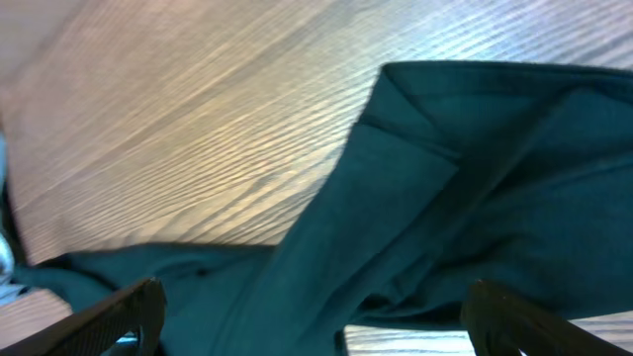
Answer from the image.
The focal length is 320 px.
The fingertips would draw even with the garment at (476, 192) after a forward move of 10.7 centimeters.
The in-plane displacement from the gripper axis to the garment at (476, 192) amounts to 10.1 centimeters to the right and 2.1 centimeters down.
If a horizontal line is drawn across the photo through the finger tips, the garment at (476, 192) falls above it.
